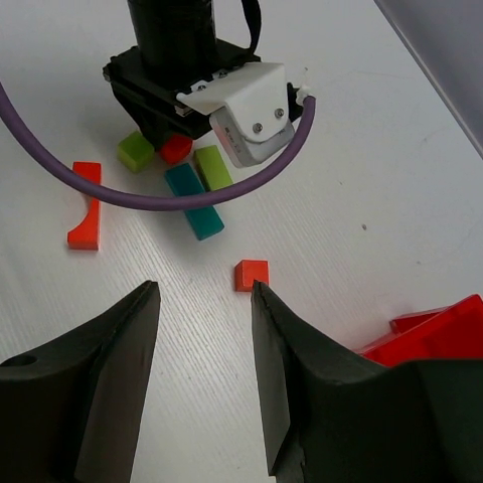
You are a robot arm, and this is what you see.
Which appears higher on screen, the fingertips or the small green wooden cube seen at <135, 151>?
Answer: The small green wooden cube seen at <135, 151>
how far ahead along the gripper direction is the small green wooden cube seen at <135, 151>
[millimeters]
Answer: About 221 millimeters
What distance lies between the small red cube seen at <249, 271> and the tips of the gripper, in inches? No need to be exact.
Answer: About 8 inches
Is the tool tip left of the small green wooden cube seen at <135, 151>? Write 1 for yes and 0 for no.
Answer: 0
